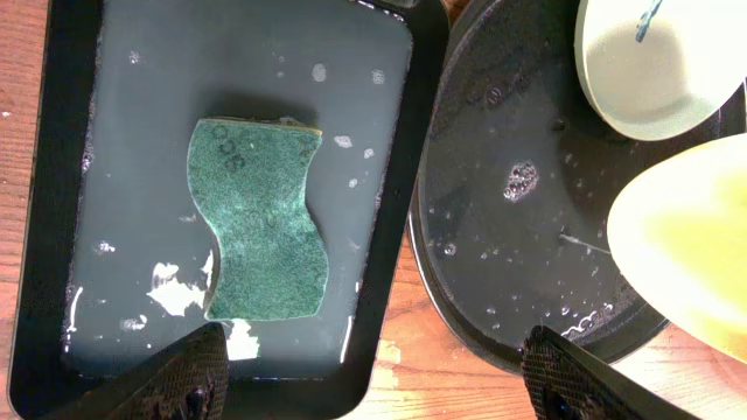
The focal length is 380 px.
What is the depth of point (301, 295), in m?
0.24
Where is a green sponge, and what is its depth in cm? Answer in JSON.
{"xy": [250, 156], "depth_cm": 20.8}
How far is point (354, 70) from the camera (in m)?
0.24
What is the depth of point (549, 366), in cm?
8.3
